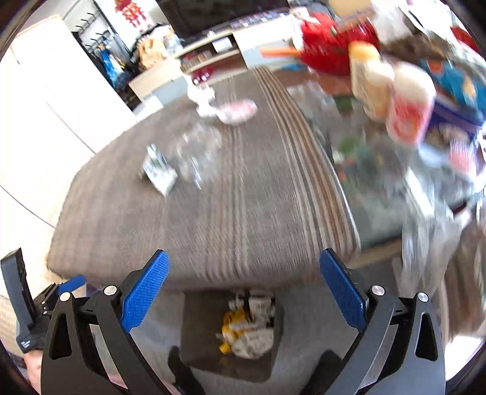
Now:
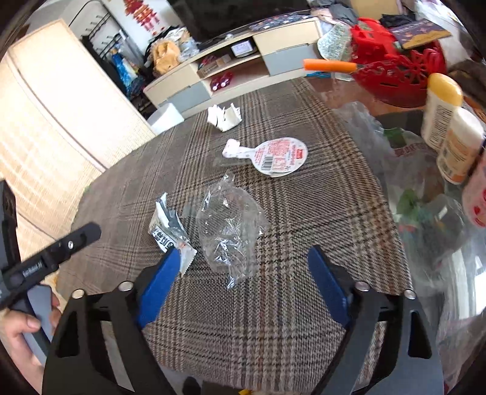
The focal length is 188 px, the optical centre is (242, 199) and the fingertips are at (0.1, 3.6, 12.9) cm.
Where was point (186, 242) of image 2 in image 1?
[169, 169]
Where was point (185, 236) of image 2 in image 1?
[168, 166]
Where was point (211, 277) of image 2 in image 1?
[185, 188]
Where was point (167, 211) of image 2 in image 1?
[155, 152]
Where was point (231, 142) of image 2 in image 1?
[204, 105]
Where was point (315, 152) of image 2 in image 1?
[263, 109]
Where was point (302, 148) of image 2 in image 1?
[253, 105]
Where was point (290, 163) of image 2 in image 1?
[244, 115]
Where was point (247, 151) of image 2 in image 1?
[215, 111]
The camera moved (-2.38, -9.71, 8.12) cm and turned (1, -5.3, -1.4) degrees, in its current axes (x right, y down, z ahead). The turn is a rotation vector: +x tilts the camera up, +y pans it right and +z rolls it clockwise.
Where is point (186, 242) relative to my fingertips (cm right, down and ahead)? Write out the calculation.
In image 1: (169, 169)
Lens distortion: too large to triangulate
Depth ≈ 20.7 cm
Right of the camera ≈ -6.5 cm
Down from the camera ≈ 4.9 cm
From the fingertips = (right, down, depth) - fingertips = (-6.5, 4.9, 20.7) - (0.1, 3.6, 12.9) = (-6.6, 1.3, 7.8) cm
Between the fingers? no
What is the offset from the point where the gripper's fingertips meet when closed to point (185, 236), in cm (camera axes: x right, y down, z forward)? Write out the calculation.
In image 1: (168, 166)
Lens distortion: too large to triangulate
Depth ≈ 21.6 cm
Right of the camera ≈ -6.9 cm
Down from the camera ≈ 4.5 cm
From the fingertips = (right, down, depth) - fingertips = (-6.9, 4.5, 21.6) - (0.1, 3.6, 12.9) = (-7.0, 0.9, 8.7) cm
Between the fingers? no
